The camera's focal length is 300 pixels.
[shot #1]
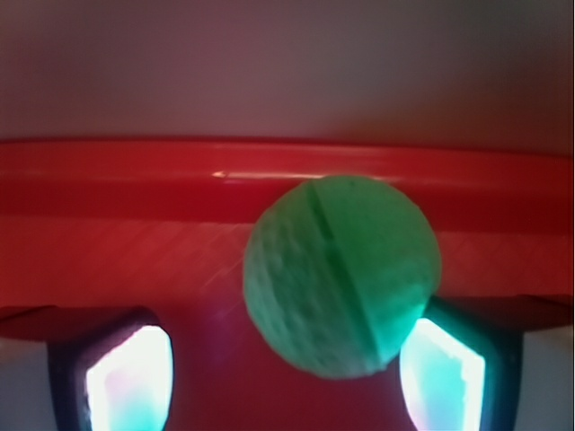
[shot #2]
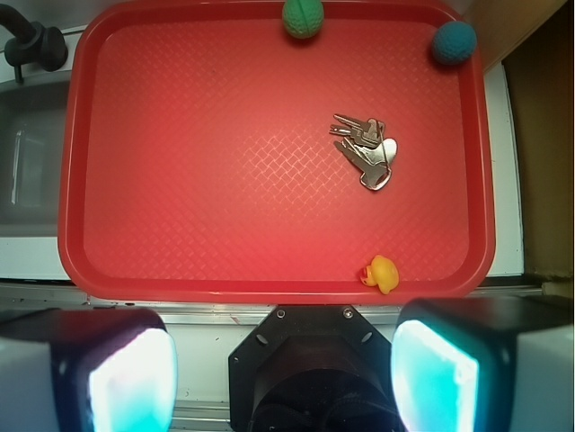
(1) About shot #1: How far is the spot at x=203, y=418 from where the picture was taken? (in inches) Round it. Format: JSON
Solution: {"estimate_in": 3}
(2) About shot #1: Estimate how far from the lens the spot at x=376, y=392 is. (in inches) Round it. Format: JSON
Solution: {"estimate_in": 3}
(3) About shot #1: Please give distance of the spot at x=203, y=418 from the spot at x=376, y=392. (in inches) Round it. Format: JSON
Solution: {"estimate_in": 2}
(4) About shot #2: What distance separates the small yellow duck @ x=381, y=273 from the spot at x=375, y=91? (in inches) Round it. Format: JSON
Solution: {"estimate_in": 7}
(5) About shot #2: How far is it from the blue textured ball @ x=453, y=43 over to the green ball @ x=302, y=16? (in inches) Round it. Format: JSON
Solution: {"estimate_in": 5}
